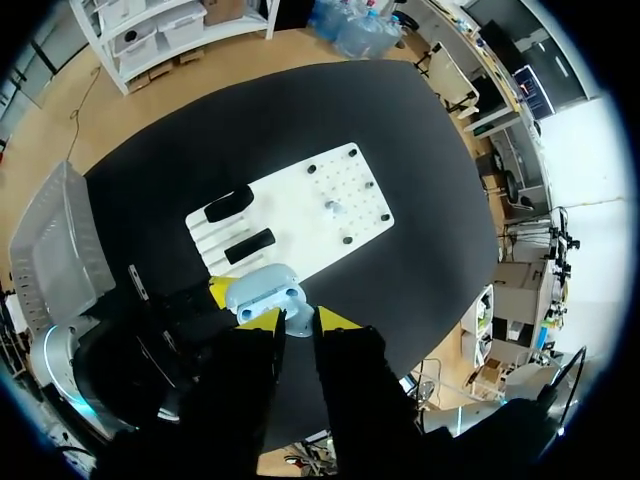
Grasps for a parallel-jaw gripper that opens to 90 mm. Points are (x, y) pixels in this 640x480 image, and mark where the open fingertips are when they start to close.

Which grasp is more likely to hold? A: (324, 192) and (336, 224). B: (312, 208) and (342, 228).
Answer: A

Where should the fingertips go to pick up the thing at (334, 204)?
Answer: [[324, 217], [338, 200]]

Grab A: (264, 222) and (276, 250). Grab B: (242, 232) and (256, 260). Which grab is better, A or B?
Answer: A

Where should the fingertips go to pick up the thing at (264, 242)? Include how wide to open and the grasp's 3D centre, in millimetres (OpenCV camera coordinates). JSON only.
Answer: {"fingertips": [[248, 232], [262, 254]], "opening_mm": 35, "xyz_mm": [-68, 13, 275]}

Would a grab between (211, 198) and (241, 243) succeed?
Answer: No

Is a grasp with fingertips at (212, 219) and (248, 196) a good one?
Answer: No

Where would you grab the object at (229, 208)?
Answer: [[223, 192], [237, 223]]

